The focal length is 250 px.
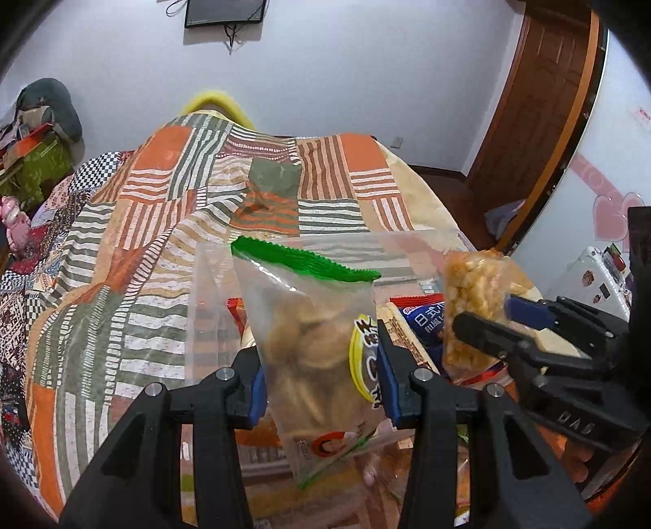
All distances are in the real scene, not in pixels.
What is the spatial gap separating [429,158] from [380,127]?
592mm

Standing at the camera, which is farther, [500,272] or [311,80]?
[311,80]

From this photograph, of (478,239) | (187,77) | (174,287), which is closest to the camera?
(174,287)

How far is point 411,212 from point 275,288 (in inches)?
18.47

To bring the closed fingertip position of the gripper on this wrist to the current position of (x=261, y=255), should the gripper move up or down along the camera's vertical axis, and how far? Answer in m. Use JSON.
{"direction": "up", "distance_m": 0.037}

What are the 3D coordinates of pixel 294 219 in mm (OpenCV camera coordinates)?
(-57, -78, 435)

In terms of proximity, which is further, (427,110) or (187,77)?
(427,110)

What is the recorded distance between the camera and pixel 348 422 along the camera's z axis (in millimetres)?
88

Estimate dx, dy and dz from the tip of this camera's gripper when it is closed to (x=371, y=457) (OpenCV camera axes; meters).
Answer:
(0.034, 0.110, 0.012)

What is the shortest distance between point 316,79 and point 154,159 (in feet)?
3.715

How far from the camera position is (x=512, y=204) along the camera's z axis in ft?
4.462

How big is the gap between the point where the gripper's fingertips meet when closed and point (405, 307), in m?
0.098

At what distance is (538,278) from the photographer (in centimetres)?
94.2

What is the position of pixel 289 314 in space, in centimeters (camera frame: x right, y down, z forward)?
(-1.2, 1.7, 8.2)

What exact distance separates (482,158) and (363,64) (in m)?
1.350

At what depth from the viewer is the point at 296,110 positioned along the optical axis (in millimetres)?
1279

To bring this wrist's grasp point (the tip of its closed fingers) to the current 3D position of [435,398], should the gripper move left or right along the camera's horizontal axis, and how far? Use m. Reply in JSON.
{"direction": "right", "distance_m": 0.033}

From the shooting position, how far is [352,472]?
0.133 m

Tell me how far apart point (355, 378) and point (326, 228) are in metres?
0.364

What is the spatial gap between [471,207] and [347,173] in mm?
1643

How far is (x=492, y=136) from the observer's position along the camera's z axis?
1585 mm

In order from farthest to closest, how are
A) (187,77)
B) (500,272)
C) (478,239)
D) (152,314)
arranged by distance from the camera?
(478,239)
(187,77)
(152,314)
(500,272)

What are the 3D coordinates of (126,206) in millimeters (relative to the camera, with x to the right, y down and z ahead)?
(-394, -112, 368)

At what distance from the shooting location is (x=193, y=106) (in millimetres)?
1032

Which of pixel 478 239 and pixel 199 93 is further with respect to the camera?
pixel 478 239

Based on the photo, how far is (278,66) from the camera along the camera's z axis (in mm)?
1032

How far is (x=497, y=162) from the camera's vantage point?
160.7cm
